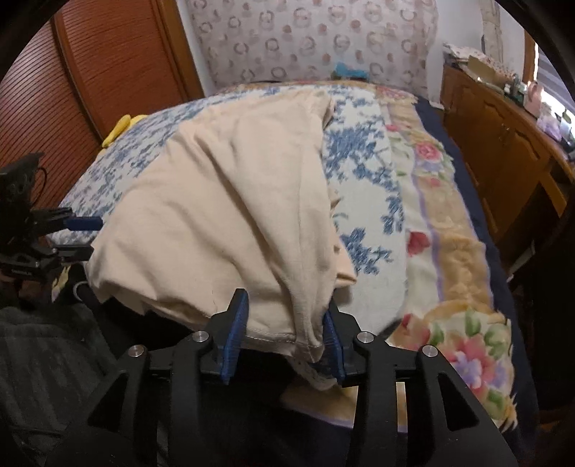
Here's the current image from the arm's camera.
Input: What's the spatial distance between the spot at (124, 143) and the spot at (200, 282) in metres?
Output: 0.549
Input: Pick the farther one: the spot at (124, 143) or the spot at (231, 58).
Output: spot at (231, 58)
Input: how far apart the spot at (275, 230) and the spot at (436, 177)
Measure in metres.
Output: 0.679
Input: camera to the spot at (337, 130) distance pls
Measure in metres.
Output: 0.261
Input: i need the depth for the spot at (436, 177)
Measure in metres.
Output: 0.555
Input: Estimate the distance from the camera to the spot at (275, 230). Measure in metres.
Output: 0.130
